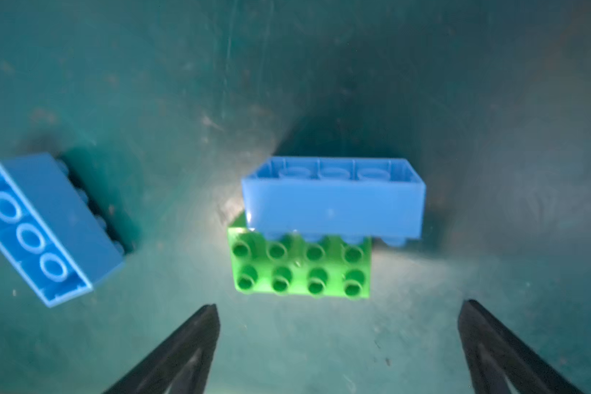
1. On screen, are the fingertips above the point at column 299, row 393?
Yes.
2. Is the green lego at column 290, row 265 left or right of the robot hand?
Should be left.
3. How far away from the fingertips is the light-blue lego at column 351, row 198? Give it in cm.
Approximately 4.7 cm.
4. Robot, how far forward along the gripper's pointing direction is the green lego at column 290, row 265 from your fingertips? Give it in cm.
About 2.0 cm.
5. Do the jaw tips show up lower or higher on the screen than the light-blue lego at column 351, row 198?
The jaw tips are lower in the shot.
